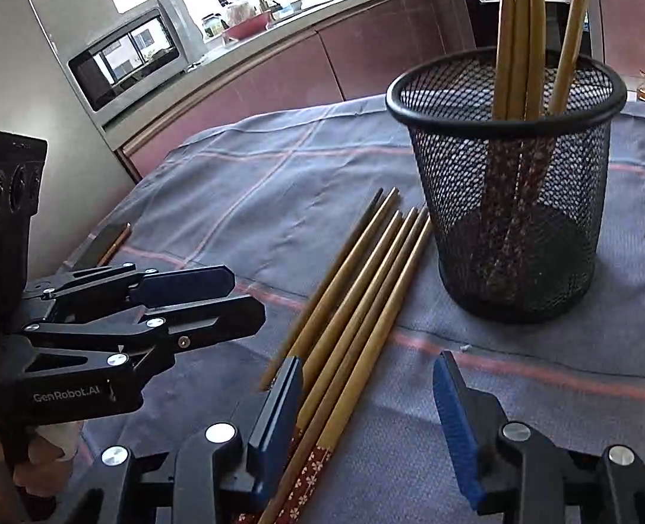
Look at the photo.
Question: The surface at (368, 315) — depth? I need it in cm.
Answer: It's about 17.3 centimetres away.

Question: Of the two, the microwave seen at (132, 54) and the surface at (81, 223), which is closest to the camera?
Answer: That's the surface at (81, 223).

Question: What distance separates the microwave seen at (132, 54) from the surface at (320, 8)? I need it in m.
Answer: Around 0.599 metres, point to point.

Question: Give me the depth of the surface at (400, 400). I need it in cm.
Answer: Somewhere near 14.0 centimetres.

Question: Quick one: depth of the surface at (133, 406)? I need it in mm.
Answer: The depth is 104 millimetres.

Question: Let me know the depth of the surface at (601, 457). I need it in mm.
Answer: 55 millimetres, roughly.

